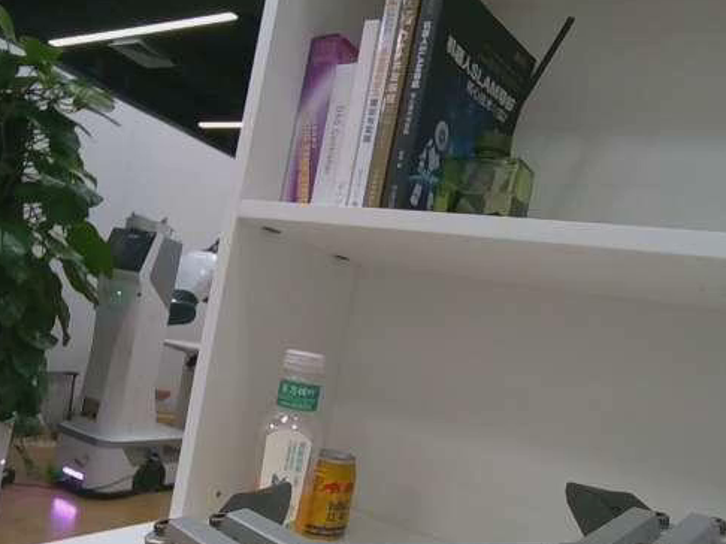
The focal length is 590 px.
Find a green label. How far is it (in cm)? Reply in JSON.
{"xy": [299, 396], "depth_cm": 57.9}
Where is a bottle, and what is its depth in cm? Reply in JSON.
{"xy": [293, 426], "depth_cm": 57.4}
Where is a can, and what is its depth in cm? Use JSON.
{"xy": [335, 470], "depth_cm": 64.4}
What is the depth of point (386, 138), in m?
0.587
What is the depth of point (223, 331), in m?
0.620
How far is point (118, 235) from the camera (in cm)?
273.8
